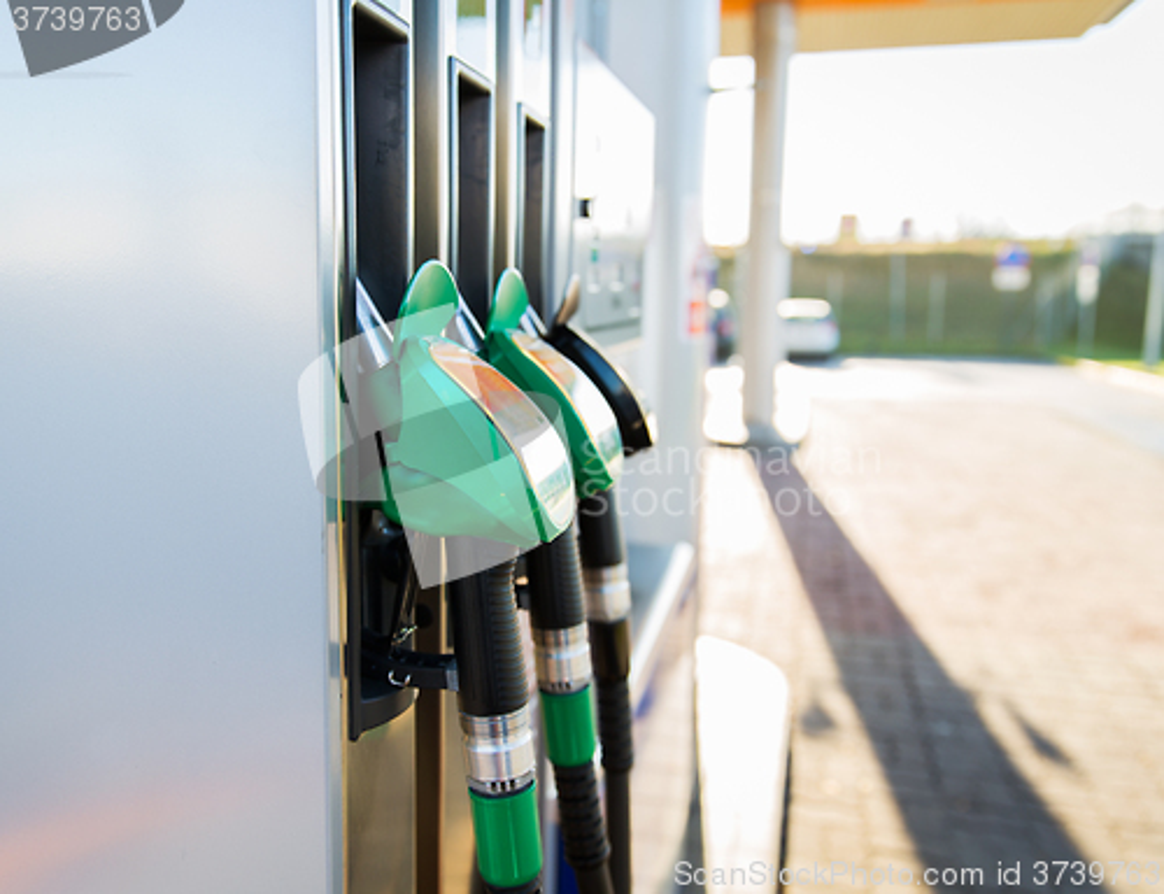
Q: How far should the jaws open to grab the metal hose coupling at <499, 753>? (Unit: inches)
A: Approximately 2 inches.
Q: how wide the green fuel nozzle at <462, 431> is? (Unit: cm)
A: Approximately 10 centimetres.
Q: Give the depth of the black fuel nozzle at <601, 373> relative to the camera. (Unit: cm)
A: Approximately 134 centimetres.
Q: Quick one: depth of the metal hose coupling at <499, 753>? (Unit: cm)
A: Approximately 111 centimetres.
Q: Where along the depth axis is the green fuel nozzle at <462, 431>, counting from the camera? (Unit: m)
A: Approximately 1.00 metres.
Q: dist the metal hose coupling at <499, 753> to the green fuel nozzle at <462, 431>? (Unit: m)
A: Approximately 0.25 metres.
